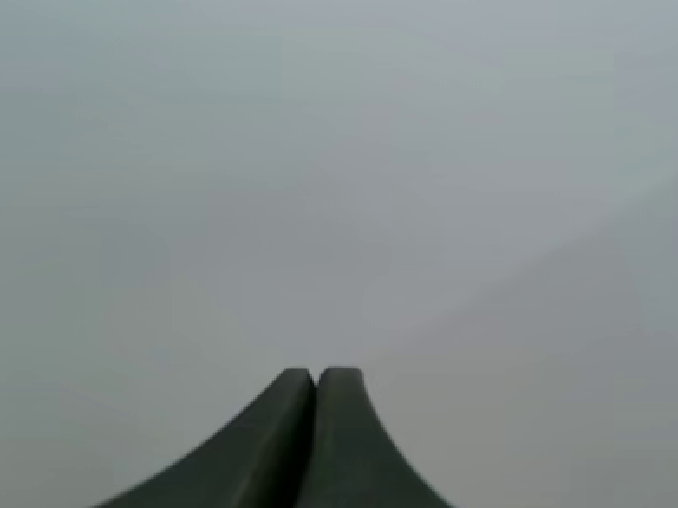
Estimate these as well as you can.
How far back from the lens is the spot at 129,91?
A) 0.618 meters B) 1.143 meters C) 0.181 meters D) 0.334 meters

D

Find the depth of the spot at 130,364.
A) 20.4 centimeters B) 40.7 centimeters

B

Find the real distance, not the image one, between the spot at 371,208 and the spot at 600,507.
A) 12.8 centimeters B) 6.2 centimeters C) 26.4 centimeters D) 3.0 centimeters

C

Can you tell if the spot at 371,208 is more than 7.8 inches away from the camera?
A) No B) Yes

B

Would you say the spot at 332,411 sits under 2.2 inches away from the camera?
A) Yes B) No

B

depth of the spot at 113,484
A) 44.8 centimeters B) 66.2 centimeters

A

